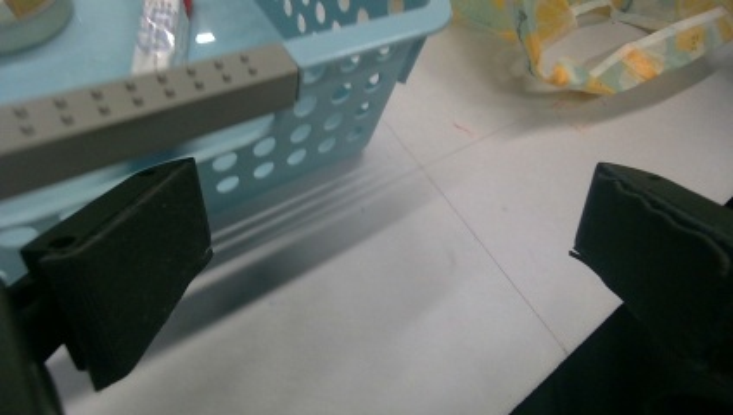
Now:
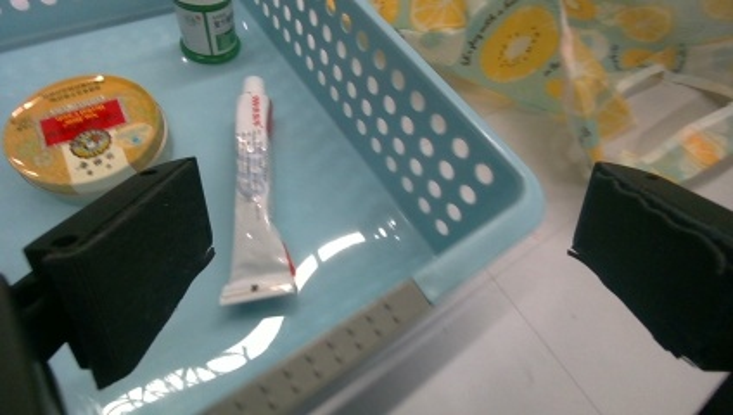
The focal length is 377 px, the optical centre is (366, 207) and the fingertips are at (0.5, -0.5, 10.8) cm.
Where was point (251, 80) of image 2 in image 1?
out of view
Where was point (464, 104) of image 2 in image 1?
out of view
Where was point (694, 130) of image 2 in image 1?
[634, 48]
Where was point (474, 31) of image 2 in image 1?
out of view
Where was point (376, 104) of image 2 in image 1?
out of view
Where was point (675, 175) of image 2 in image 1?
[614, 87]
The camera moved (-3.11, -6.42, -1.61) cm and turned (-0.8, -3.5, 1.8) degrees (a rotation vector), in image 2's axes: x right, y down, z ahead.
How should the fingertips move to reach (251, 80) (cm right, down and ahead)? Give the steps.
Match in image 1: out of view, so can't triangulate
Depth ≈ 22.5 cm
Right of the camera = (x - centre x) · depth / focal length = (251 - 366) · 22.5 / 377 = -6.9 cm
Down from the camera = (y - centre y) · depth / focal length = (80 - 207) · 22.5 / 377 = -7.6 cm
From the fingertips = (right, down, depth) - fingertips = (-6.9, -7.6, 22.5) - (0.5, -0.5, 10.8) = (-7.4, -7.1, 11.7) cm
If I closed now, would that point be between the fingertips? no
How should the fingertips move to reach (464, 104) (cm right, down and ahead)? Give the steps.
Match in image 1: out of view, so can't triangulate
Depth ≈ 15.3 cm
Right of the camera = (x - centre x) · depth / focal length = (464 - 366) · 15.3 / 377 = 4.0 cm
Down from the camera = (y - centre y) · depth / focal length = (104 - 207) · 15.3 / 377 = -4.2 cm
From the fingertips = (right, down, depth) - fingertips = (4.0, -4.2, 15.3) - (0.5, -0.5, 10.8) = (3.5, -3.7, 4.5) cm
If I closed now, would that point be between the fingertips? no
